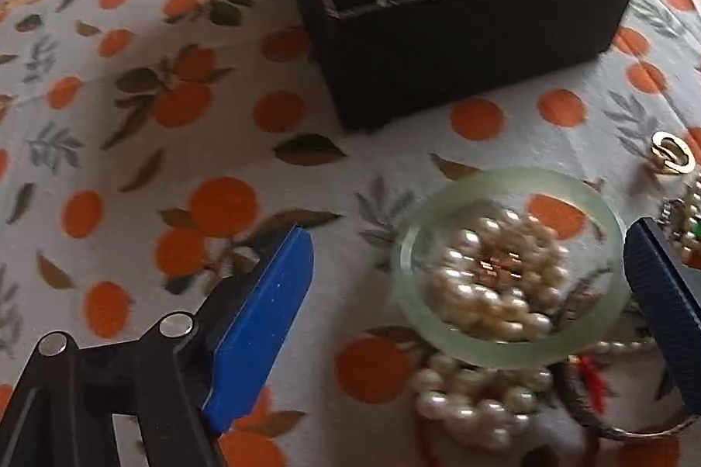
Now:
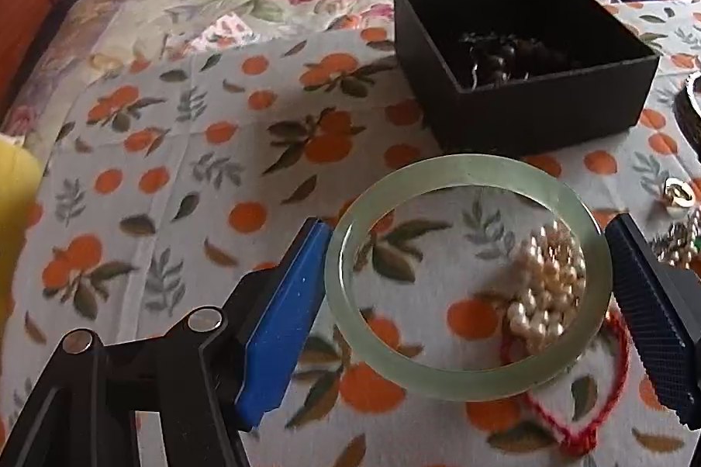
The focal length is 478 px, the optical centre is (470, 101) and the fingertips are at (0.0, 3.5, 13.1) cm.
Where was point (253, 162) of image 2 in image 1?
[94, 132]
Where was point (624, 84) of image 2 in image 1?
out of view
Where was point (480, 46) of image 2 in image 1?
out of view
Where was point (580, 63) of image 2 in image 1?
out of view
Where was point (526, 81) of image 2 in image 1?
out of view
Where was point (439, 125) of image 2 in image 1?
[327, 60]
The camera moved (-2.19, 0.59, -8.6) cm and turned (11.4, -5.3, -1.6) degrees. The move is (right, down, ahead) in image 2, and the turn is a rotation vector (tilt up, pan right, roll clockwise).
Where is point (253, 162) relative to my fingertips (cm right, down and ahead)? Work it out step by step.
Same point in image 1: (94, 132)
Lens distortion: too large to triangulate
Estimated depth ≈ 25.0 cm
Right of the camera ≈ -12.3 cm
Down from the camera ≈ 3.4 cm
Offset = (right, down, depth) - fingertips = (-12.3, 3.4, 25.0) - (0.0, 3.5, 13.1) = (-12.3, -0.1, 11.9) cm
Between the fingers? no
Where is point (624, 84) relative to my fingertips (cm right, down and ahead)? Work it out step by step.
Same point in image 1: out of view, so can't triangulate
Estimated depth ≈ 26.2 cm
Right of the camera ≈ 8.8 cm
Down from the camera ≈ -1.0 cm
Offset = (right, down, depth) - fingertips = (8.8, -1.0, 26.2) - (0.0, 3.5, 13.1) = (8.8, -4.5, 13.1) cm
Between the fingers? no
